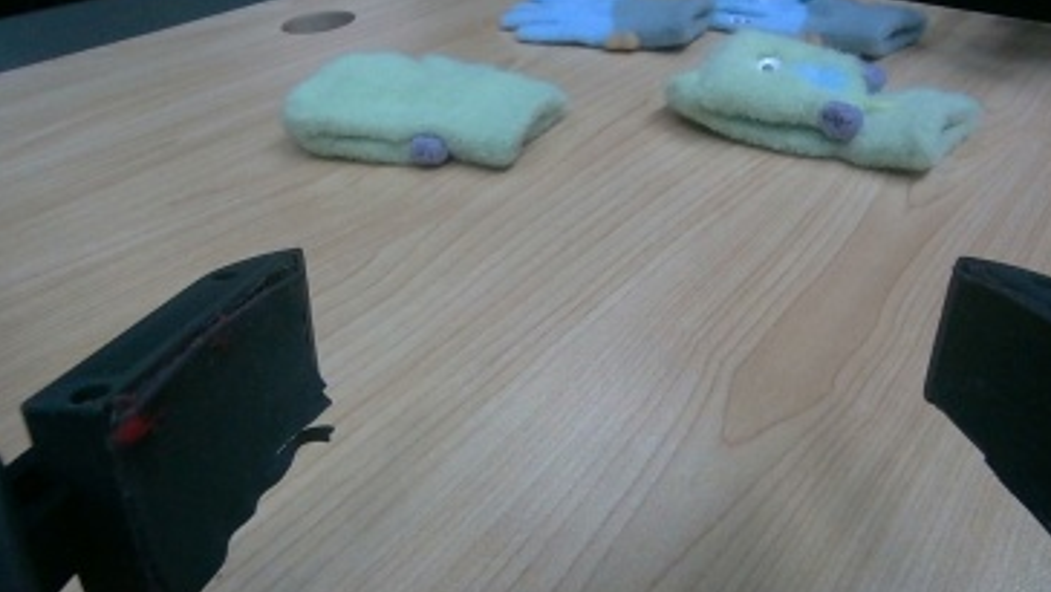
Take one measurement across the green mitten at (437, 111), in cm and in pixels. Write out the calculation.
Physical span ≈ 11.4 cm
Edge pixels: (287, 101), (555, 119)
Span in the image = √((555 - 287)² + (119 - 101)²) = 269 px
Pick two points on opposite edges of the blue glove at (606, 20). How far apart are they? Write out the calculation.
Physical span ≈ 12.7 cm
Edge pixels: (503, 15), (705, 25)
Span in the image = √((705 - 503)² + (25 - 15)²) = 202 px
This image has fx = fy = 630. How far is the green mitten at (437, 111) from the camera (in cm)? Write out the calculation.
Depth = focal length · physical span / span in the image = 630 · 11.4 / 269 = 26.7 cm
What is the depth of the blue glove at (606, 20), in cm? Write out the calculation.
Depth = focal length · physical span / span in the image = 630 · 12.7 / 202 = 39.6 cm
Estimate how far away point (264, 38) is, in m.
0.409
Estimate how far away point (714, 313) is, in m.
0.186
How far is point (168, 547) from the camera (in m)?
0.062
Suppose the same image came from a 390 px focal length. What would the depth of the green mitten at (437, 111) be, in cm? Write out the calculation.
Depth = focal length · physical span / span in the image = 390 · 11.4 / 269 = 16.5 cm
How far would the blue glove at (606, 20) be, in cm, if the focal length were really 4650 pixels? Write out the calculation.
Depth = focal length · physical span / span in the image = 4650 · 12.7 / 202 = 292.4 cm
